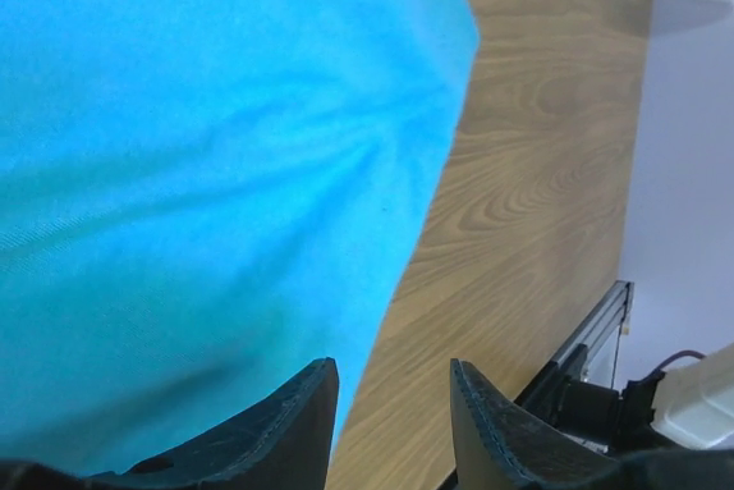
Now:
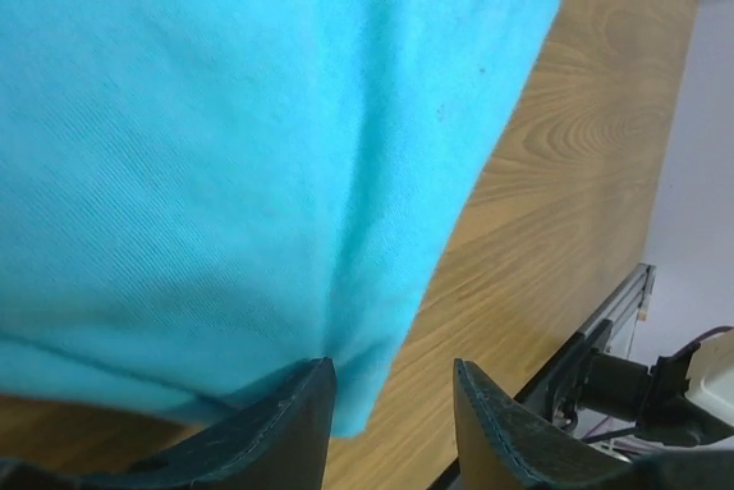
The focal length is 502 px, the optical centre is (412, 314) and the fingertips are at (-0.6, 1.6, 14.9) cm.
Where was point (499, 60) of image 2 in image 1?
[399, 200]
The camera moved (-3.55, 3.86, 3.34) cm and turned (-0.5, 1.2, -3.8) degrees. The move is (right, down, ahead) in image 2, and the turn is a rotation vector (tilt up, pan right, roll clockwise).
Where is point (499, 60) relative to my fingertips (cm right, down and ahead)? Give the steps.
Same point in image 1: (399, 200)
Lens distortion: small
Without the rotation = (399, 200) rotated by (0.5, -1.2, 3.8) degrees = (396, 194)
Parallax in y = 194 - 60 = 134 px
Pixels from centre = 194 - 314 = -120 px
Depth = (focal length · move down - pixels from centre · move ahead) / parallax = (502 · 3.86 - (-120) · 3.34) / 134 = (1937.72 - (-400.8)) / 134 = 2338.52 / 134 = 17.5 cm
Right of the camera = (x - centre x) · depth / focal length = (499 - 412) · 17.5 / 502 = 3.0 cm
Down from the camera = (y - centre y) · depth / focal length = (60 - 314) · 17.5 / 502 = -8.9 cm
From the fingertips = (right, down, depth) - fingertips = (3.0, -8.9, 17.5) - (-0.6, 1.6, 14.9) = (3.6, -10.5, 2.6) cm
Would the fingertips close on that exact spot? no
